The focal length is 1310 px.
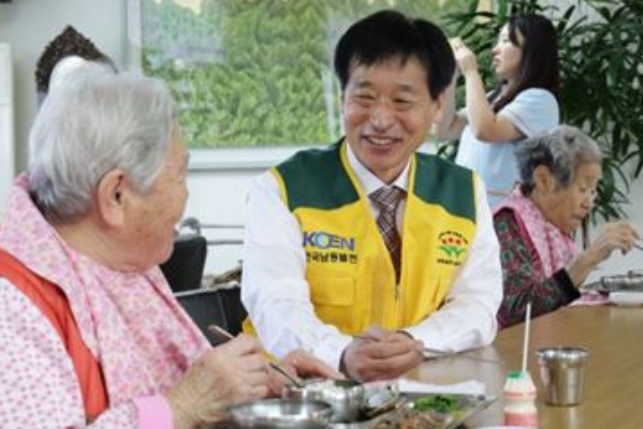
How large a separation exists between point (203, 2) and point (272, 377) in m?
6.10

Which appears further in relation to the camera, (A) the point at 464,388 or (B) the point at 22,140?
(B) the point at 22,140

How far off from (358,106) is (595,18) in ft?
14.0

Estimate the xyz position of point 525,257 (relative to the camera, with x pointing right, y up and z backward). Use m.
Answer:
(0.54, -0.11, -3.44)

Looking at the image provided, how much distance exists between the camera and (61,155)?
175cm

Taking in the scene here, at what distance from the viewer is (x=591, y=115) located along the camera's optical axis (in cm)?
631

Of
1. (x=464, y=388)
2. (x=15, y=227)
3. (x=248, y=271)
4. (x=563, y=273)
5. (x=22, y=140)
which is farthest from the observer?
(x=22, y=140)

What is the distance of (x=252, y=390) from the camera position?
5.68 ft

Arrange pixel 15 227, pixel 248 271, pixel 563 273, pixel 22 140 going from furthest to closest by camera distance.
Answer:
pixel 22 140 → pixel 563 273 → pixel 248 271 → pixel 15 227

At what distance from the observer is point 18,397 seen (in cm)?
155

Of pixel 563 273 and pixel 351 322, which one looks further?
pixel 563 273

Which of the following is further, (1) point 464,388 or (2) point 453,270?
(2) point 453,270

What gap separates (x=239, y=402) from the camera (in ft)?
5.62

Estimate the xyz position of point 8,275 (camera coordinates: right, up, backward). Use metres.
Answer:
(-0.39, -0.08, -1.64)

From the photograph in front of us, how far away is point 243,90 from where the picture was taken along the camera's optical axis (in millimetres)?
7693

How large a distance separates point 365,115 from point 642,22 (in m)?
3.95

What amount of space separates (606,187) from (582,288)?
296 centimetres

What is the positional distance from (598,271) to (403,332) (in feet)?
15.0

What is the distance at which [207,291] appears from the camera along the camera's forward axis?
2852 millimetres

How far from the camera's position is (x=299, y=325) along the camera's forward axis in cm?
247

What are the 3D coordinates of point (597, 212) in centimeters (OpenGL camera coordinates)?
(136, 1, -644)

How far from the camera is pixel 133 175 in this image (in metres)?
1.76

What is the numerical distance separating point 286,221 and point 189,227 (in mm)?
3491
